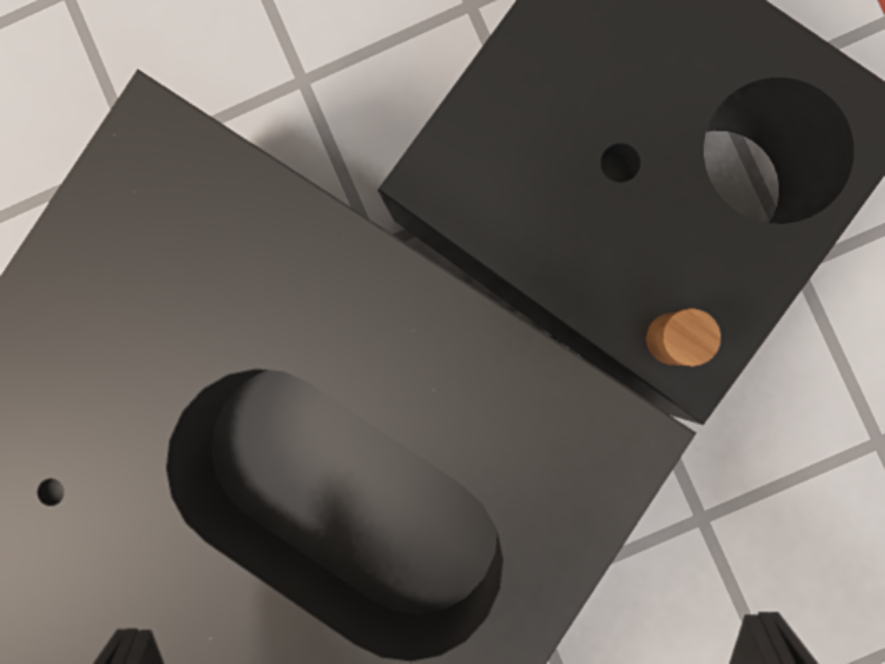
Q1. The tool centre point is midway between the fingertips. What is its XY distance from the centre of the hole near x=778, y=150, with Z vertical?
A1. 4.6 inches

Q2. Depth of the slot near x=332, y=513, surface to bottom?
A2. 1.0 inches

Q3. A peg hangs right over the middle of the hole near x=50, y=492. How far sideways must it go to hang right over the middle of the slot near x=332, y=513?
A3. 2.2 inches

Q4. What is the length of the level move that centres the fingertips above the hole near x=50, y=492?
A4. 3.2 inches

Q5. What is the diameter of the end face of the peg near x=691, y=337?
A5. 0.5 inches

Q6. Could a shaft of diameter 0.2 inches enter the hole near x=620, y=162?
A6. Yes

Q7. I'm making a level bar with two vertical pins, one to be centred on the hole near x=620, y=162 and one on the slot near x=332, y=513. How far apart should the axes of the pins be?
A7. 3.8 inches

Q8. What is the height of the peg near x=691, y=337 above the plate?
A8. 0.5 inches

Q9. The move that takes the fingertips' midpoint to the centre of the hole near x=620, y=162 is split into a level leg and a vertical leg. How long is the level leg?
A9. 3.7 inches

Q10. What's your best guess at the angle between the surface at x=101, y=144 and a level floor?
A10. 0 deg

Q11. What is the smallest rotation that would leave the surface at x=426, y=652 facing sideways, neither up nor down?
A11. 1 deg

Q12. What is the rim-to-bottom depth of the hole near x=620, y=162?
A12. 0.4 inches

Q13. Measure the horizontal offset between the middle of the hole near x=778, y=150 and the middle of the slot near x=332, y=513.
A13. 4.9 inches

